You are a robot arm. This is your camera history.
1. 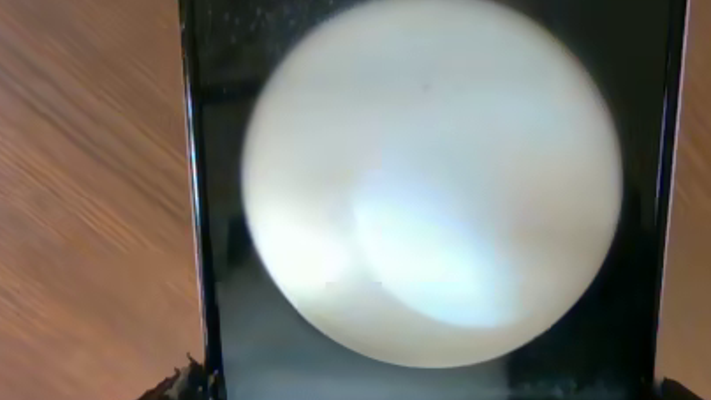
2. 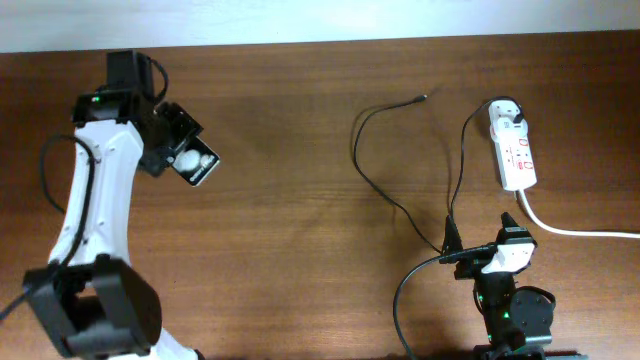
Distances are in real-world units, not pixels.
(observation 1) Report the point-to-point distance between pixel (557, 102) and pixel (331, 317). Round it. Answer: About 5 centimeters
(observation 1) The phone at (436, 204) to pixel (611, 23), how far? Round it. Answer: About 4 centimeters
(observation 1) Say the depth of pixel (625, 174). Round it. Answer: About 8 centimeters
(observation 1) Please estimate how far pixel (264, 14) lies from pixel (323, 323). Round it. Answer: About 5 centimeters
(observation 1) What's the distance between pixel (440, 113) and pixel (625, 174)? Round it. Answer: About 3 centimeters
